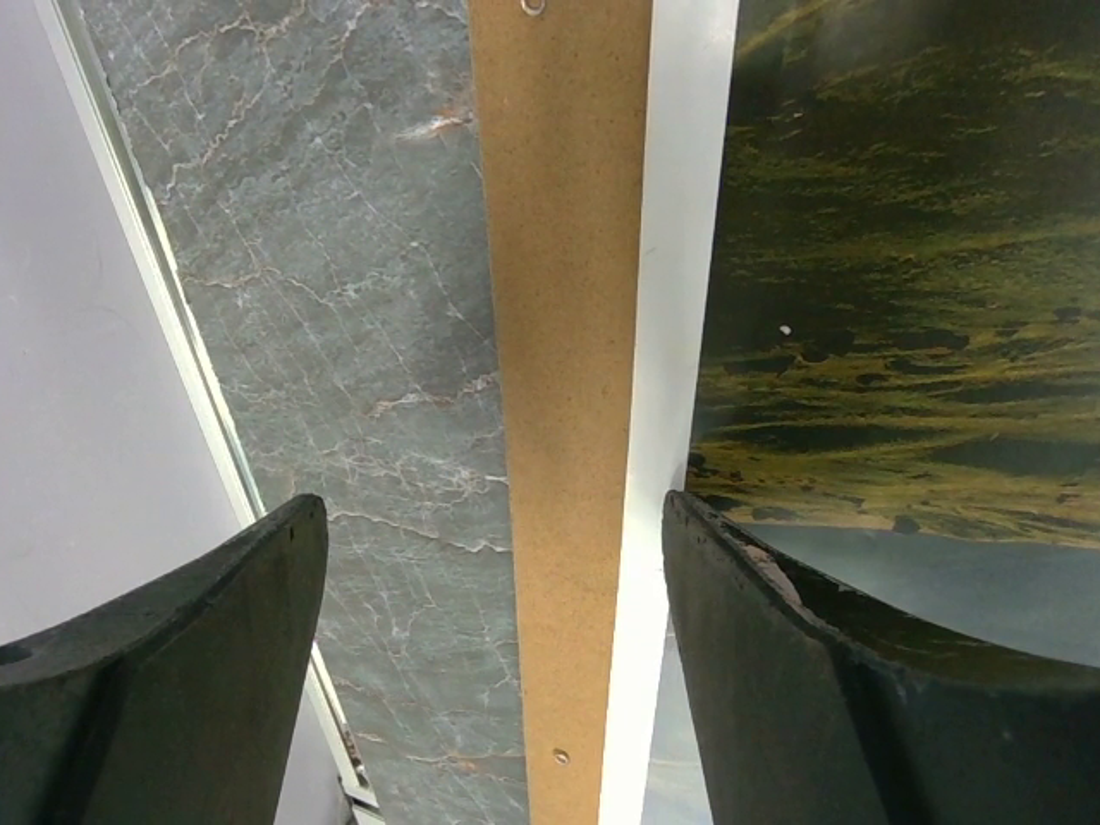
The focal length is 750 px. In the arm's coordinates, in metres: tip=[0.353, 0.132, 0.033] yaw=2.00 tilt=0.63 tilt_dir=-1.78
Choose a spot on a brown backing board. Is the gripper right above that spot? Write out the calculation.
Brown backing board: pixel (562, 59)
Spot straight below the gripper: (538, 459)
Offset right in the picture: about 0.004 m
Offset up in the picture: about 0.082 m
Picture right, in the arm's axes = (cos(yaw), sin(yaw)) = (cos(2.00), sin(2.00)) = (-0.416, 0.909)
Picture up, in the arm's axes = (-sin(yaw), cos(yaw)) = (-0.909, -0.416)
Move = offset right * picture right + offset up * picture up = 0.004 * (-0.416, 0.909) + 0.082 * (-0.909, -0.416) = (-0.076, -0.030) m
Target = tip + move = (0.353, 0.132) + (-0.076, -0.030) = (0.277, 0.102) m
Distance to move = sqrt((-0.076)^2 + (-0.030)^2) = 0.082 m
Lined up (within 0.02 m)? 0.082 >= 0.02, so no
